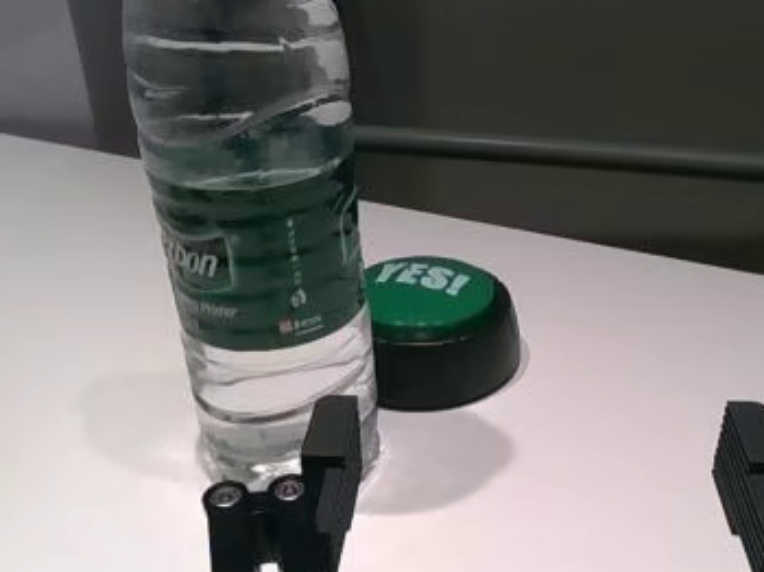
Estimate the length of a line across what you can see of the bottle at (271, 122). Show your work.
True size ≈ 6.0 cm
Opposite edges: (139, 147), (350, 108)
Size in pixels = sqrt((350 - 139)^2 + (147 - 108)^2) = 215 px
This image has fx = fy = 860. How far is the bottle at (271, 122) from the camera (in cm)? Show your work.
Distance from the camera = focal length * true size / size in pixels = 860 * 6.0 / 215 = 24.0 cm
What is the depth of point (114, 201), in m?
0.551
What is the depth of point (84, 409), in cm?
35.8
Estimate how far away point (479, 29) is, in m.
0.902
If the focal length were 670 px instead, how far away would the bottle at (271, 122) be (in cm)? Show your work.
Distance from the camera = focal length * true size / size in pixels = 670 * 6.0 / 215 = 18.7 cm
